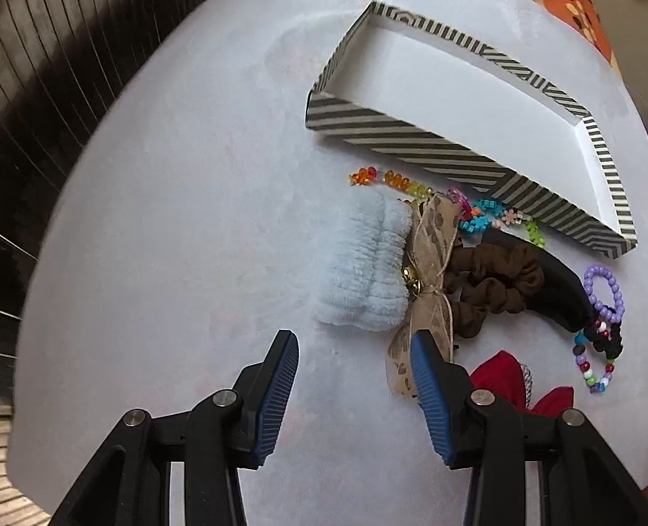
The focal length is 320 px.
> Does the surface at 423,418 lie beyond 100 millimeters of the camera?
yes
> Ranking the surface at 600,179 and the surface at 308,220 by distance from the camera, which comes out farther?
the surface at 600,179
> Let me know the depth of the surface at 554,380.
about 187 millimeters
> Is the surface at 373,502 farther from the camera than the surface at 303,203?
no
